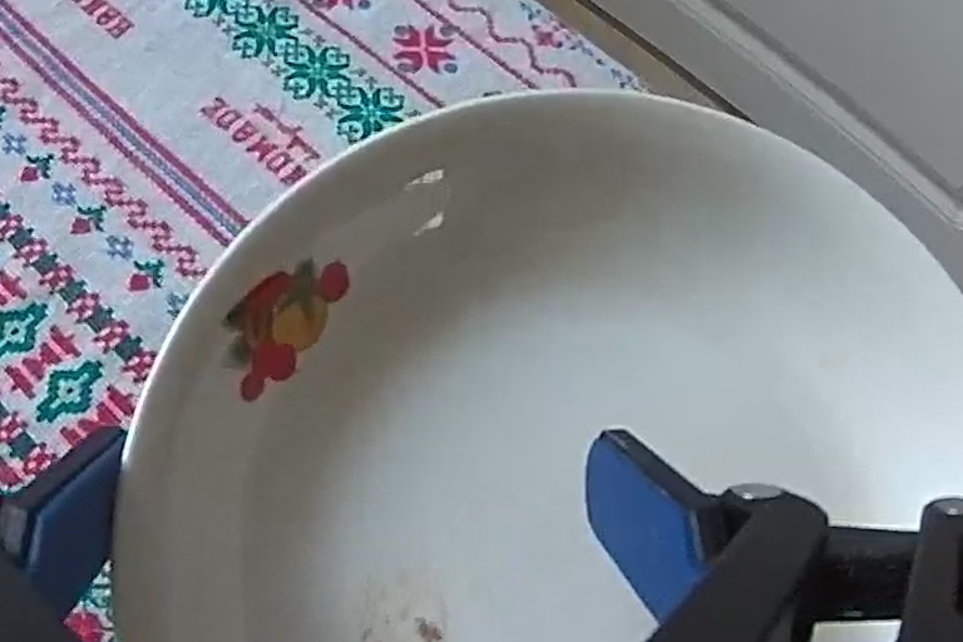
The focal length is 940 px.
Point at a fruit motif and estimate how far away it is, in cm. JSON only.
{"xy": [285, 311], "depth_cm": 16.2}
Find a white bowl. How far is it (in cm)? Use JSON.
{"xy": [542, 271], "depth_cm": 18.1}
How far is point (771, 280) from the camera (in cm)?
18.1
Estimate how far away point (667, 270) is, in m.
0.184
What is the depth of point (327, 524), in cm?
15.8
